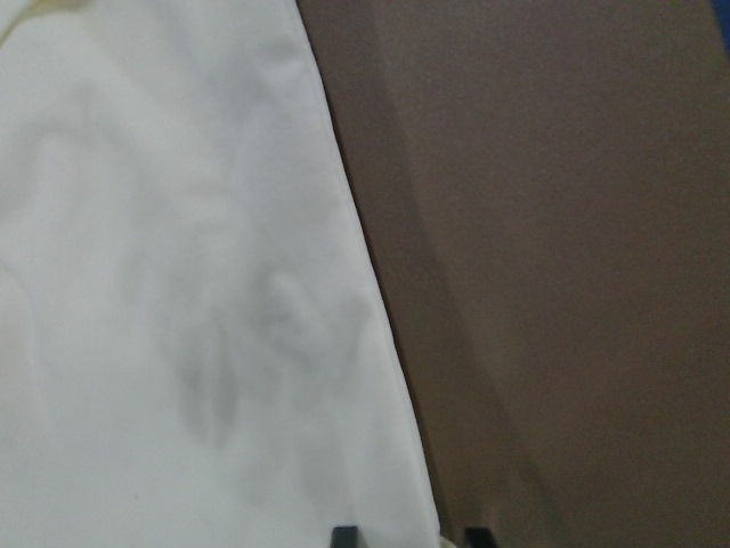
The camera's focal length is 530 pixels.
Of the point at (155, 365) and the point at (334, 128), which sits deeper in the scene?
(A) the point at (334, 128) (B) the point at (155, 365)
B
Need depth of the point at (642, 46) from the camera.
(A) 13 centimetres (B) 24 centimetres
A
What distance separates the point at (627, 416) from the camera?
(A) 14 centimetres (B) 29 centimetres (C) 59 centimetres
A
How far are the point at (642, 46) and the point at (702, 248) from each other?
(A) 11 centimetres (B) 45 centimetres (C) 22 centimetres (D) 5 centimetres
D
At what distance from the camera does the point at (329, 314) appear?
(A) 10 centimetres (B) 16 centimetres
B
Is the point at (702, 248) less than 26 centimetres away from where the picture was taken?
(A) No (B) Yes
B
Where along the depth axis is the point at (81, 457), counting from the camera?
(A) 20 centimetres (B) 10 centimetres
A
